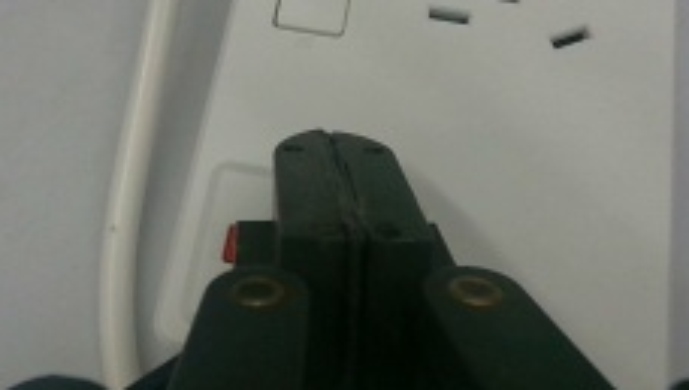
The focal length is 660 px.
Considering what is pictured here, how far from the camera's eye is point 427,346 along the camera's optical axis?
0.073 m

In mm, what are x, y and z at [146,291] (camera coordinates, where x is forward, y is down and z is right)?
(136, 20, -42)

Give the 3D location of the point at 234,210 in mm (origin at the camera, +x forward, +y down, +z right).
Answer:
(119, 3, -20)

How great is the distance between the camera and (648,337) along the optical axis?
0.117 metres

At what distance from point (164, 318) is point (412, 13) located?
7.4cm

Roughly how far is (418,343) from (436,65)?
65 millimetres

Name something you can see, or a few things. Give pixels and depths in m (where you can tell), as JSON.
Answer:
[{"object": "small red switch", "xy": [231, 240]}, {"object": "strip", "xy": [478, 13], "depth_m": 0.129}]

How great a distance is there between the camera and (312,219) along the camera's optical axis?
0.080 meters

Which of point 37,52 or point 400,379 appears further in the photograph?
point 37,52

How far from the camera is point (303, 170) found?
0.292ft

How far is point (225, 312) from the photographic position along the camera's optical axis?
0.226 ft

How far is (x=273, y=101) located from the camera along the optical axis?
4.86 inches

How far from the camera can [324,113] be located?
123 millimetres

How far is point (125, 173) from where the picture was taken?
0.447ft

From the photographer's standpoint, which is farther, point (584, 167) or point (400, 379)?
point (584, 167)

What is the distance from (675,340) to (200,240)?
0.096m

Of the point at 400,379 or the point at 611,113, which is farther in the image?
the point at 611,113
